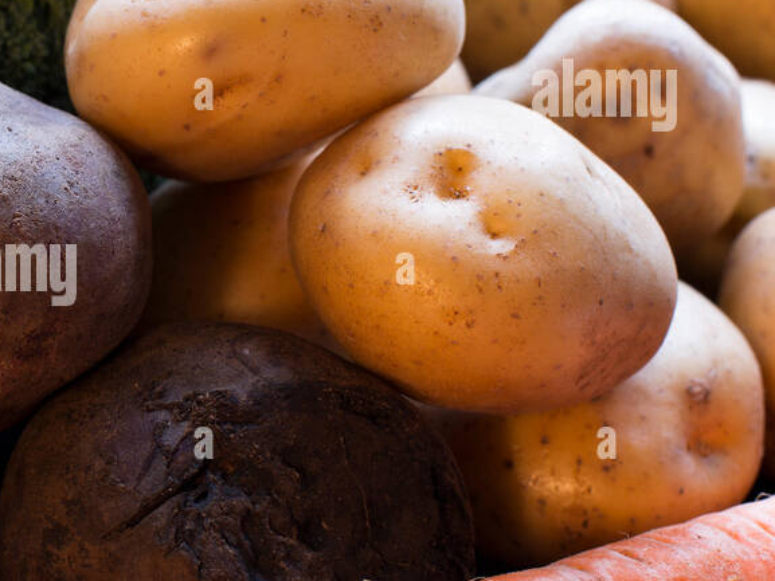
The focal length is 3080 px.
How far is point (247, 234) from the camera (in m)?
0.643
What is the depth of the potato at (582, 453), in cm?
62.9
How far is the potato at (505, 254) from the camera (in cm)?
59.5
